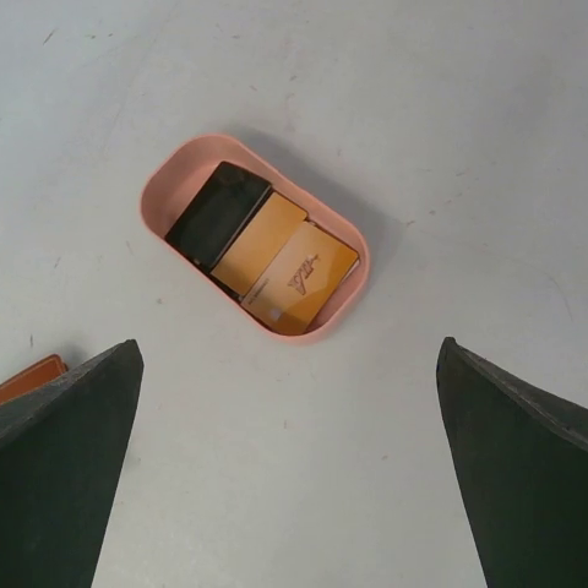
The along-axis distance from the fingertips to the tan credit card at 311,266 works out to 19.6 cm.
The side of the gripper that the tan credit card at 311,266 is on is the right.
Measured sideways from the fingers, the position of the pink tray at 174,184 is 9.6 cm to the left.
